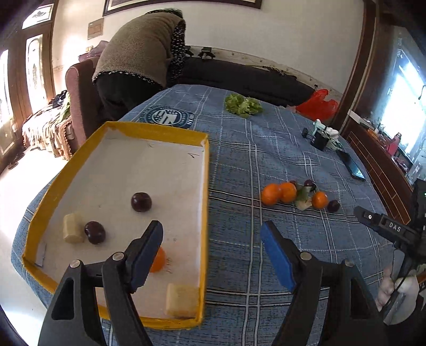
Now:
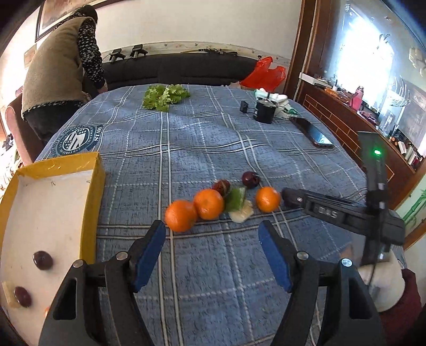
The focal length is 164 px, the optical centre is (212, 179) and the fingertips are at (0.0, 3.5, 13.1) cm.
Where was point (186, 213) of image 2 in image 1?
[277, 194]
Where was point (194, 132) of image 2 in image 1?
[271, 143]
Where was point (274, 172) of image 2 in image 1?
[322, 186]
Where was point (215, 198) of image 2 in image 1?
[293, 189]
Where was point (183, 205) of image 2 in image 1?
[276, 187]
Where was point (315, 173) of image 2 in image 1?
[349, 195]
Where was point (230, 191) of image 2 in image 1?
[300, 188]
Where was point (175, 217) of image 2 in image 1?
[270, 194]
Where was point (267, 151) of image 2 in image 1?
[320, 170]
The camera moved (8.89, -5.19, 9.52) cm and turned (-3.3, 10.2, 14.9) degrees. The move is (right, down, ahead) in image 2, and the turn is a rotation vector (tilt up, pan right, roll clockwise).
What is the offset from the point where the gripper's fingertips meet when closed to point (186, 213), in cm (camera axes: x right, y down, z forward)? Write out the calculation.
Match in image 1: (277, 194)
Lens distortion: too large to triangulate
Depth ≈ 17.0 cm
Right of the camera ≈ -2.7 cm
Down from the camera ≈ 3.7 cm
From the fingertips = (right, down, depth) - fingertips = (-2.7, 3.7, 17.0) - (0.0, 3.5, 13.1) = (-2.7, 0.2, 3.9) cm
Would the fingertips close on that exact spot? no
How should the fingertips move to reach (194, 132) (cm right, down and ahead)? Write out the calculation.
Match in image 1: (271, 143)
Lens distortion: too large to triangulate
Depth ≈ 32.9 cm
Right of the camera ≈ -3.7 cm
Down from the camera ≈ -9.6 cm
From the fingertips = (right, down, depth) - fingertips = (-3.7, -9.6, 32.9) - (0.0, 3.5, 13.1) = (-3.7, -13.1, 19.8) cm
Would the fingertips close on that exact spot? no
